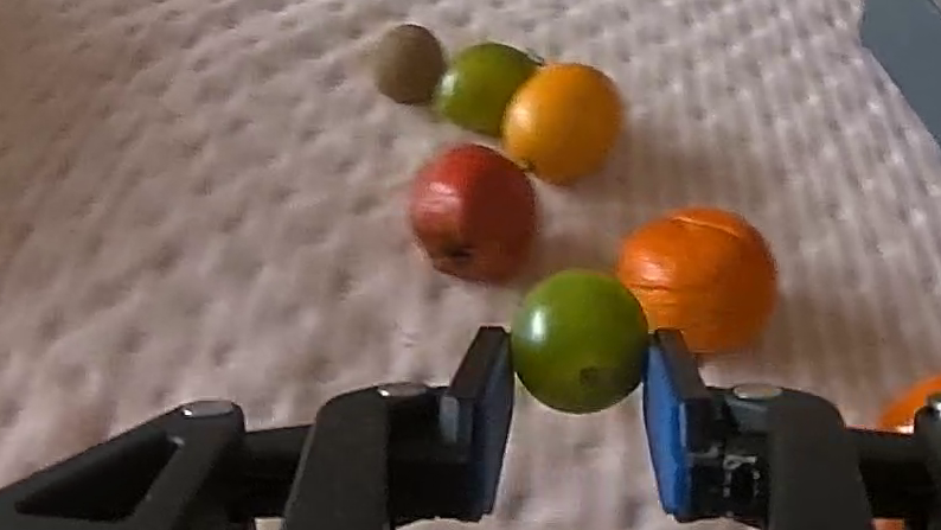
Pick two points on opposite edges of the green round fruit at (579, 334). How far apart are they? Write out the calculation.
Actual span ~ 2.5 cm
Edges: (579, 269), (579, 413)
Span in pixels = 413 - 269 = 144 px
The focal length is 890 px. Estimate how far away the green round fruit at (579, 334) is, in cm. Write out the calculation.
Distance from the camera = focal length * actual span / span in pixels = 890 * 2.5 / 144 = 15.5 cm
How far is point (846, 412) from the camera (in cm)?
20.9
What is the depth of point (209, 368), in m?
0.199
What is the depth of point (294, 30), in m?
0.319
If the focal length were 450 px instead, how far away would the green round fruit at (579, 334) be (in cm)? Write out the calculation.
Distance from the camera = focal length * actual span / span in pixels = 450 * 2.5 / 144 = 7.8 cm
